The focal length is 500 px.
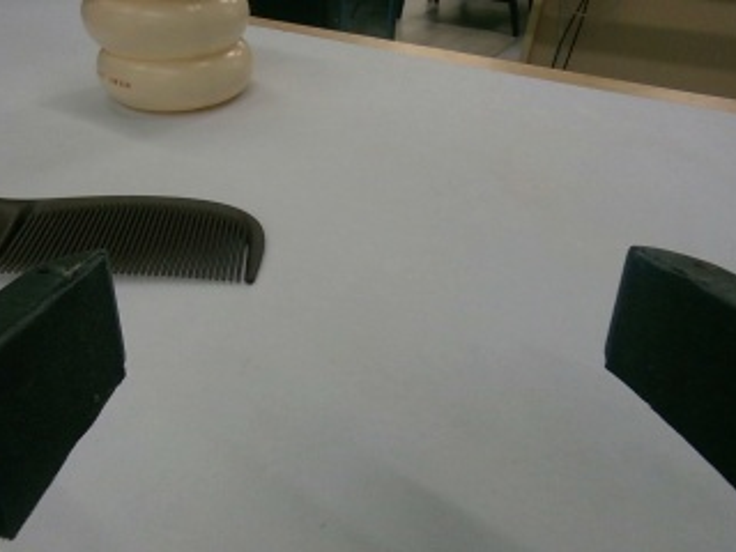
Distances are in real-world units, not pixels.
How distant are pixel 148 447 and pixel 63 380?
7.8cm

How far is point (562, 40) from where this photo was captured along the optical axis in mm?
1387

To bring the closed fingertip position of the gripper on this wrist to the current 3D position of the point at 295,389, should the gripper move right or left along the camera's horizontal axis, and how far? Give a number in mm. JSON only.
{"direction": "left", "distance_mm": 22}

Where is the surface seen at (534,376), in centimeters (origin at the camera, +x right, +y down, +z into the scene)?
(5.3, 3.2, 16.5)

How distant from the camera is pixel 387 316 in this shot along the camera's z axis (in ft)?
0.598

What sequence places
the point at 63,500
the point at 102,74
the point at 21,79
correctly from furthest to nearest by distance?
the point at 21,79, the point at 102,74, the point at 63,500

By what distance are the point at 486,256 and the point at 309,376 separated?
0.311 ft

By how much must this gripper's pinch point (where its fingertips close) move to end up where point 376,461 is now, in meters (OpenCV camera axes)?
(0.002, 0.045, 0.026)

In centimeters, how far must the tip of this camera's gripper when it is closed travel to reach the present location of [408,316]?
7.2

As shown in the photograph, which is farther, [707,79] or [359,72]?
[707,79]

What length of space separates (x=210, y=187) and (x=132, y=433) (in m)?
0.140

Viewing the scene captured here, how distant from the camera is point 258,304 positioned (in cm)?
18.3

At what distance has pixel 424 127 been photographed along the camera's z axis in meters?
0.311

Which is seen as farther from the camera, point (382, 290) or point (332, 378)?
point (382, 290)

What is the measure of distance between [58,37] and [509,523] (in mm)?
517

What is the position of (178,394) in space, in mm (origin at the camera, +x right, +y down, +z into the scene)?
(-59, 37, 150)

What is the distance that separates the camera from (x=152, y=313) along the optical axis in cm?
17.6

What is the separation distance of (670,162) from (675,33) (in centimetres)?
126.8

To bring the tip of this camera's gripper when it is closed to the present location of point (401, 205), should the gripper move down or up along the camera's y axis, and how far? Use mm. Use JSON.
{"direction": "up", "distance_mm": 40}

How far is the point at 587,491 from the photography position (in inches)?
5.35

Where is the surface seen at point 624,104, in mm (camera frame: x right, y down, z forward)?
(174, -117, 354)

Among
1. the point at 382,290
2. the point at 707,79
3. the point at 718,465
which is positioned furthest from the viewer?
the point at 707,79

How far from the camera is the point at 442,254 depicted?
0.213 metres

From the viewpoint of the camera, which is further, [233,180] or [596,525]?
[233,180]

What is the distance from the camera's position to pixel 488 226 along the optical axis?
230mm

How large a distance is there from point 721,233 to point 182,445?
240 mm

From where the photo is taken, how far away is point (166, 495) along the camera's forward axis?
0.414 ft
